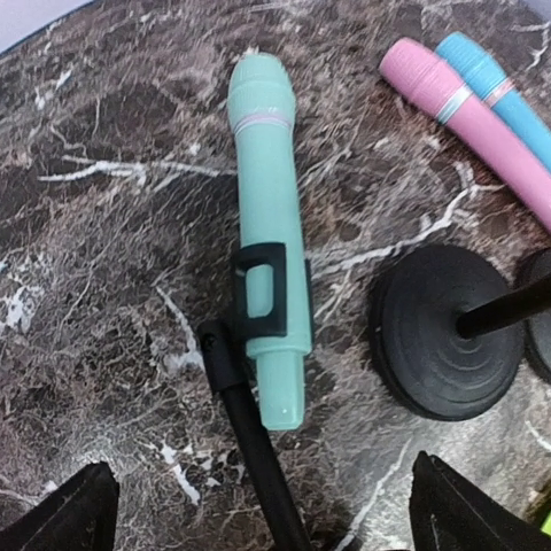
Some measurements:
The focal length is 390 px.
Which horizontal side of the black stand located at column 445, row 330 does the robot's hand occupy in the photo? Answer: left
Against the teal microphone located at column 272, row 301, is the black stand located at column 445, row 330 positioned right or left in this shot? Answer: right
